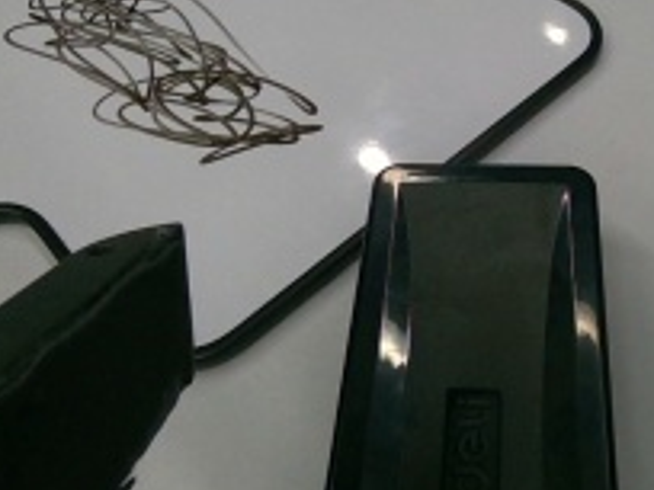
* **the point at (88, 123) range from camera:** 8.4 inches
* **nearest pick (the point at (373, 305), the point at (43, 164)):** The point at (373, 305)
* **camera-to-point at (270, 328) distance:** 6.5 inches
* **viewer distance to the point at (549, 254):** 5.2 inches
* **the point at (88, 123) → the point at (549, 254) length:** 5.6 inches
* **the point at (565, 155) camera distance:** 6.9 inches
